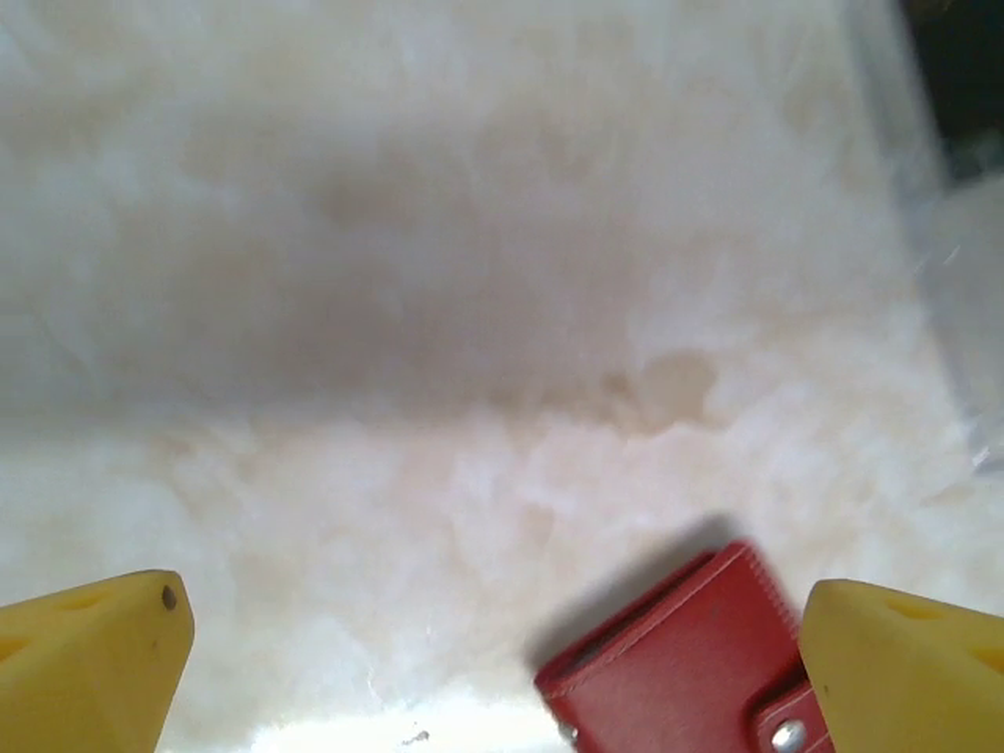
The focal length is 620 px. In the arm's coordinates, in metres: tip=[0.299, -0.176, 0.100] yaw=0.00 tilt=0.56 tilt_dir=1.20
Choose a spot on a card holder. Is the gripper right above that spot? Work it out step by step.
Card holder: at (691, 661)
Going straight down, the gripper lands at: (428, 515)
Error right in the picture ≈ 0.076 m
Error up in the picture ≈ -0.042 m
Picture right, in the arm's axes = (cos(yaw), sin(yaw)) = (cos(0.00), sin(0.00)) = (1.000, 0.000)
Picture up, in the arm's axes = (-sin(yaw), cos(yaw)) = (0.000, 1.000)
Move = error right × picture right + error up × picture up = 0.076 × (1.000, 0.000) + (-0.042) × (0.000, 1.000) = (0.076, -0.042) m
Goal = tip + move = (0.299, -0.176) + (0.076, -0.042) = (0.375, -0.218) m
Length of the move = √(0.076² + (-0.042)²) = 0.087 m
Lined up (within 0.02 m)? 0.087 ≥ 0.02, so no
